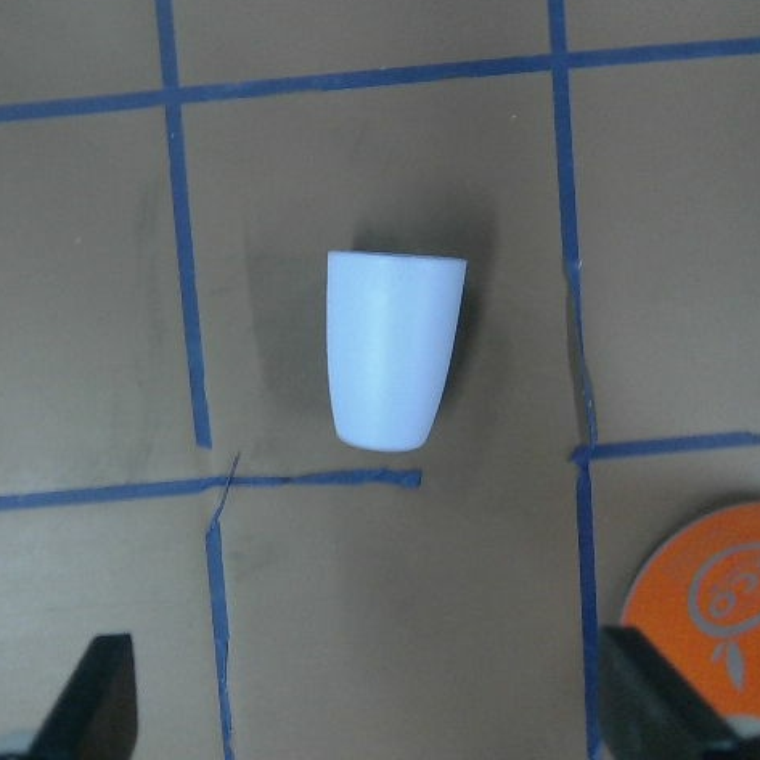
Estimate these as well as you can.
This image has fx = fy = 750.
**Question:** To grasp the cup, what opening width is needed (centimetres)?
**Answer:** 7.0cm

**Question:** How long do you think the cup is (centimetres)?
**Answer:** 10.8cm

